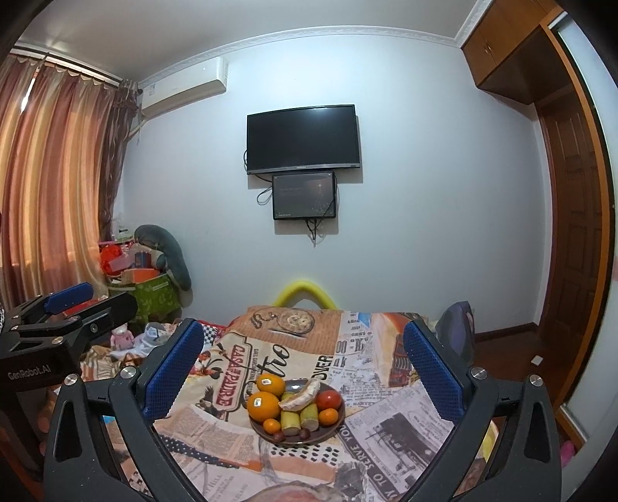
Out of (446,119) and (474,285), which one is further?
(474,285)

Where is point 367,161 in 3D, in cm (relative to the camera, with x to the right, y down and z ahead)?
(41.8, -60.3, 140.6)

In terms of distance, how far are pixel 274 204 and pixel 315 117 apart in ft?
2.076

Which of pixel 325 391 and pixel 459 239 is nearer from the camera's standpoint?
pixel 325 391

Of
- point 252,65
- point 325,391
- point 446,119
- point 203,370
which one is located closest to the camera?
point 325,391

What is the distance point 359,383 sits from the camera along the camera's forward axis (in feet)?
1.710

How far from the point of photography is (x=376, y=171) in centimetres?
140.6

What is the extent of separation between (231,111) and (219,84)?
25.5cm

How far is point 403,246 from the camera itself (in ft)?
4.740

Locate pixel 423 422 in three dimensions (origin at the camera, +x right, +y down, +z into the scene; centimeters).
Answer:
(24.2, 33.2, 34.3)

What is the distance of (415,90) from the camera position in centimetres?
125.7

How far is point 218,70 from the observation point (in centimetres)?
129.8

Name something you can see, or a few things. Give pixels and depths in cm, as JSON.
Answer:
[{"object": "red tomato", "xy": [329, 400], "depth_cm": 40.3}, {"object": "peeled fruit", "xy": [299, 400], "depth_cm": 38.9}, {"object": "newspaper-print cloth", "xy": [216, 421], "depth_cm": 38.1}, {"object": "dark bag", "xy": [458, 328], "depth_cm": 122.2}]

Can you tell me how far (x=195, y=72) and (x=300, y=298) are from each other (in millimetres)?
1925

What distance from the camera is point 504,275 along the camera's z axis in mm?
1342

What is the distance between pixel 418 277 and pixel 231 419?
1.422m

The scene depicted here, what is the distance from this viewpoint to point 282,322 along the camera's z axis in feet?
2.596

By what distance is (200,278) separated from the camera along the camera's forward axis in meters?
1.696
